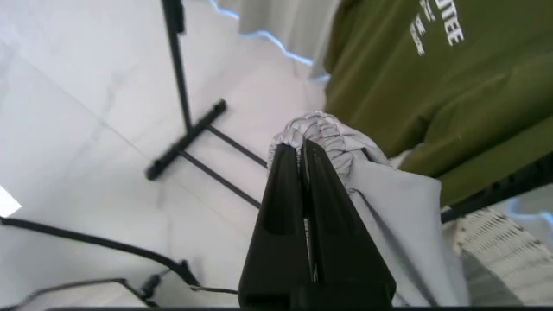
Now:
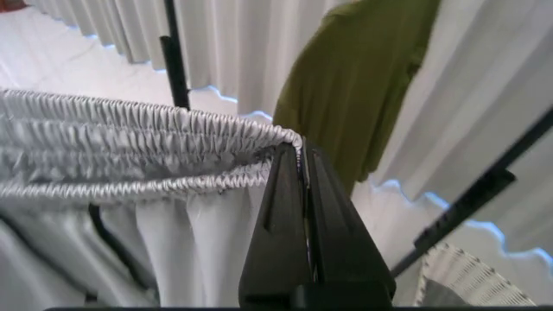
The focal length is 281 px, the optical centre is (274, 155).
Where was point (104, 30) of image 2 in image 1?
out of view
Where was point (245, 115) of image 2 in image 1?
[248, 34]
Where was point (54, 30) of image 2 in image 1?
out of view
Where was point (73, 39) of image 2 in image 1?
out of view
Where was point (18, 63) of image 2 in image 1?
out of view
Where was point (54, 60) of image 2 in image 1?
out of view
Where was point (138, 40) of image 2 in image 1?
out of view
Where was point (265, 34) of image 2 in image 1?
out of view
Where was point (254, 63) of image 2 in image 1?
out of view
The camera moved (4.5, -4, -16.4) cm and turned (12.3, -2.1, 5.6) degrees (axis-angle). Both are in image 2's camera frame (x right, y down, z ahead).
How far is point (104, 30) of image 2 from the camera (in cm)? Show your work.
Same point in image 1: out of view, so can't triangulate
Depth by eye ≈ 192.2 cm
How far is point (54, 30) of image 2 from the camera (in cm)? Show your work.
Same point in image 1: out of view, so can't triangulate
Depth by eye ≈ 212.4 cm
